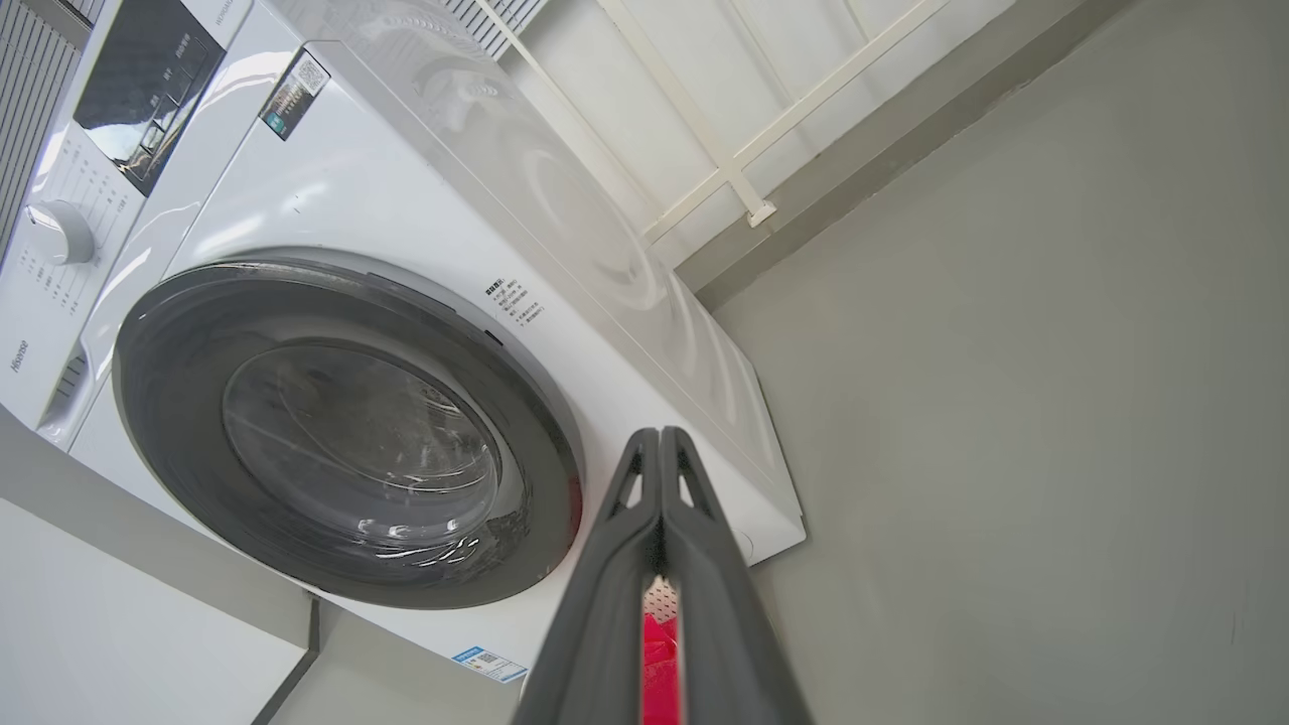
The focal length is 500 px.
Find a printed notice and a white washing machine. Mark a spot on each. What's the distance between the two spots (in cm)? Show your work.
Printed notice: pixel (521, 308), depth ≈ 44.2 cm
White washing machine: pixel (350, 328), depth ≈ 41.9 cm
Difference in the image plane ≈ 14.0 cm
Depth difference = 44.2 − 41.9 = 2.3 cm
Straight-line distance = √(difference in the image plane² + depth difference²) = √(14.0² + 2.3²) = 14.2 cm
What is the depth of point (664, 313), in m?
0.637
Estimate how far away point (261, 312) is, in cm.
41.6
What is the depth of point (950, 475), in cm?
54.5
